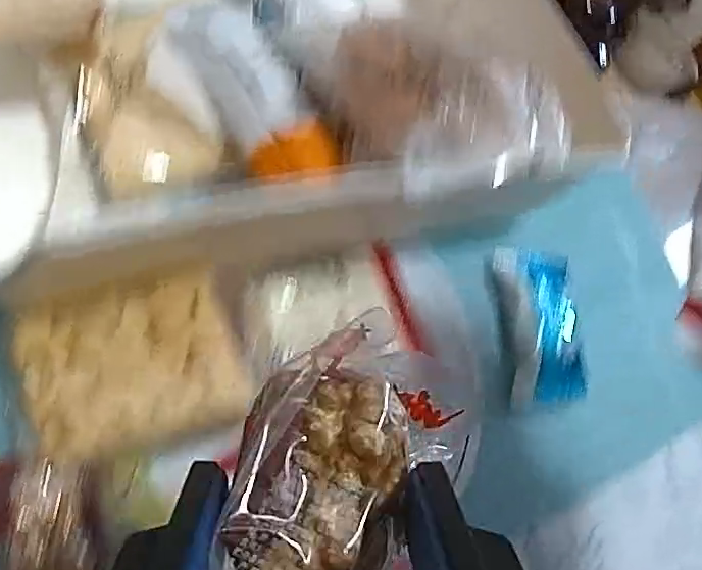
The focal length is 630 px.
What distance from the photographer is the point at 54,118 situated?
27.4 centimetres

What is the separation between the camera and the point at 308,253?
27.9 centimetres

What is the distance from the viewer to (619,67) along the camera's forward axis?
1.782 metres

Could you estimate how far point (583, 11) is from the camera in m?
1.263

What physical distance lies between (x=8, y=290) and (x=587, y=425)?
0.306m

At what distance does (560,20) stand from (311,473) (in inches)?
12.19

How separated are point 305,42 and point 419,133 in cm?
8.4

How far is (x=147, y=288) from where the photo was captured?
0.238m

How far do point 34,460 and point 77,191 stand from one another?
0.428 feet

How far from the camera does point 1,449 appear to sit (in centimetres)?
21.9

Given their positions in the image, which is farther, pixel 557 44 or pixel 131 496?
pixel 557 44

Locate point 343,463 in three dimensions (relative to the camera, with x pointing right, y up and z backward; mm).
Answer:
(-1, -33, -114)

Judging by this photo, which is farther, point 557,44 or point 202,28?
point 557,44

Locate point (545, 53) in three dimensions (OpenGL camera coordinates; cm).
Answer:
(11.5, 13.6, -33.8)

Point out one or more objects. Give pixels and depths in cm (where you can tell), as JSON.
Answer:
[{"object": "small red-trimmed packet", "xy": [46, 520], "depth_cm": 17.9}, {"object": "clear-wrapped nut brittle snack", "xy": [317, 478]}, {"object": "blue wrapped candy", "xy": [545, 327], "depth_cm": 32.8}, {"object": "pale cracker pack", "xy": [118, 368], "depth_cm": 22.2}, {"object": "white bin", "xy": [269, 224], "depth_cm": 22.4}]

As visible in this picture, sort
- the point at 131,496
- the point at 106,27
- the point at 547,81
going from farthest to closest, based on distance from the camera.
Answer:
the point at 547,81 > the point at 106,27 > the point at 131,496

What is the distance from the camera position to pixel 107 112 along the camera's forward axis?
0.263 m

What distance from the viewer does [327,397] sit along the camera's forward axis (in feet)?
0.386
